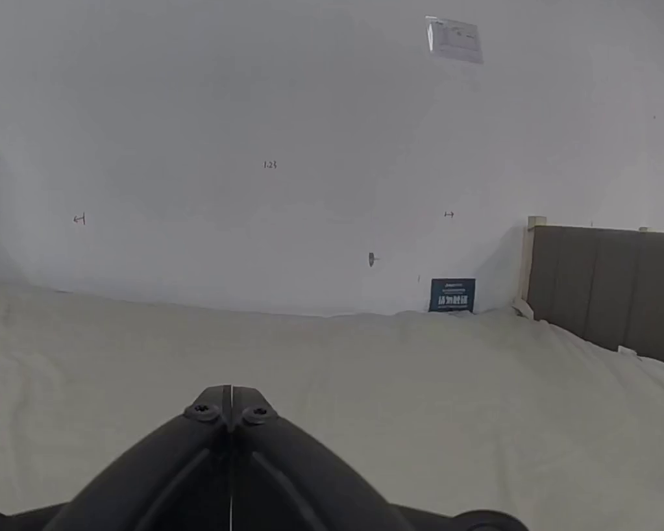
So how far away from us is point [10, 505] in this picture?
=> 21.5cm
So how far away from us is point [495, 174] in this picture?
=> 124.2cm
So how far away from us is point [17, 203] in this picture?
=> 96.0cm
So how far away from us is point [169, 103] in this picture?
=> 102.1cm
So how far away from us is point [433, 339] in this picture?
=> 93.5cm
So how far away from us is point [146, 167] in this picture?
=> 103.5cm
